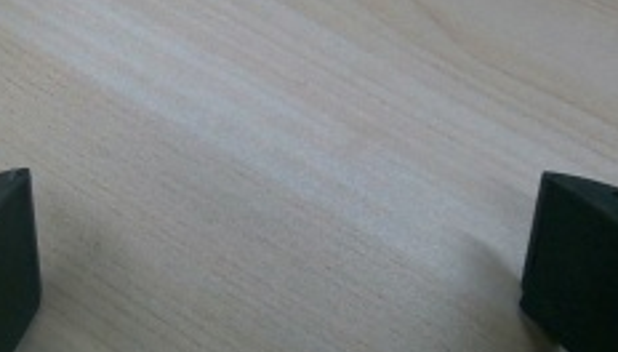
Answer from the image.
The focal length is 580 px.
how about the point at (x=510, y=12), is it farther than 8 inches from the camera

No

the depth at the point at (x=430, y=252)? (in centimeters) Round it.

11 centimeters

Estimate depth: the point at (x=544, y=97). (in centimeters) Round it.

12 centimeters

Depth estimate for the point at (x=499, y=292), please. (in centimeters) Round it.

10 centimeters

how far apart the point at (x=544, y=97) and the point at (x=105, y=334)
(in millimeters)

97 millimeters

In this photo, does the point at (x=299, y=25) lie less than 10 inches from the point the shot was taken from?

Yes

